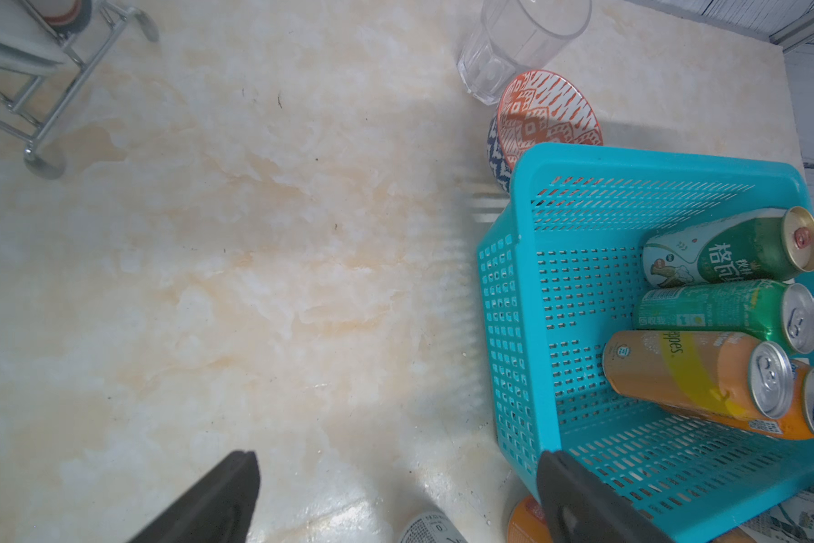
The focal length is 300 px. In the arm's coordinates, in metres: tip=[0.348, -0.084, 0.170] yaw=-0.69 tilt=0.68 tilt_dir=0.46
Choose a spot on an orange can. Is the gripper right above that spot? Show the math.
Orange can: at (724, 373)
Going straight down, the gripper lands at: (326, 379)
Offset right in the picture ≈ 0.280 m
Offset up in the picture ≈ 0.004 m
Picture right, in the arm's axes = (cos(yaw), sin(yaw)) = (cos(-0.69), sin(-0.69)) = (0.771, -0.637)
Picture up, in the arm's axes = (-sin(yaw), cos(yaw)) = (0.637, 0.771)
Move = offset right · picture right + offset up · picture up = 0.280 · (0.771, -0.637) + 0.004 · (0.637, 0.771) = (0.218, -0.175) m
Target = tip + move = (0.348, -0.084) + (0.218, -0.175) = (0.566, -0.259) m
Length of the move = √(0.218² + (-0.175)²) = 0.280 m
Lined up (within 0.02 m)? 0.280 ≥ 0.02, so no
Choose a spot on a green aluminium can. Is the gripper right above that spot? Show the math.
Green aluminium can: at (748, 299)
Going straight down, the gripper lands at: (326, 379)
Offset right in the picture ≈ 0.328 m
Offset up in the picture ≈ 0.057 m
Picture right, in the arm's axes = (cos(yaw), sin(yaw)) = (cos(-0.69), sin(-0.69)) = (0.771, -0.637)
Picture up, in the arm's axes = (-sin(yaw), cos(yaw)) = (0.637, 0.771)
Move = offset right · picture right + offset up · picture up = 0.328 · (0.771, -0.637) + 0.057 · (0.637, 0.771) = (0.289, -0.165) m
Target = tip + move = (0.348, -0.084) + (0.289, -0.165) = (0.637, -0.249) m
Length of the move = √(0.289² + (-0.165)²) = 0.333 m
Lined up (within 0.02 m)? 0.333 ≥ 0.02, so no
